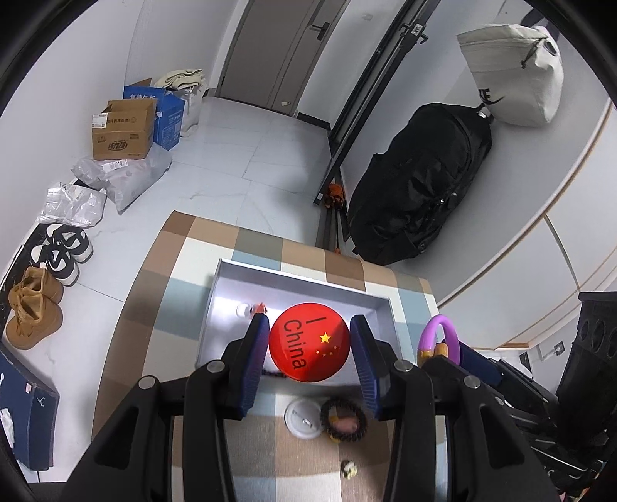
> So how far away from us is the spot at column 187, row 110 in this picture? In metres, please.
1.005 metres.
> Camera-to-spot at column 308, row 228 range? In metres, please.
1.058 metres.
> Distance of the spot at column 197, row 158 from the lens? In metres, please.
1.075 metres.
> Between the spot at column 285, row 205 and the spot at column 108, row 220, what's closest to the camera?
The spot at column 108, row 220.
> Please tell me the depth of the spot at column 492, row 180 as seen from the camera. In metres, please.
0.380 metres.
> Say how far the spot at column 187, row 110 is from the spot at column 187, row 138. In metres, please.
0.199 metres.
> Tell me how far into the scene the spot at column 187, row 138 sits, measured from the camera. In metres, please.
1.168 metres.
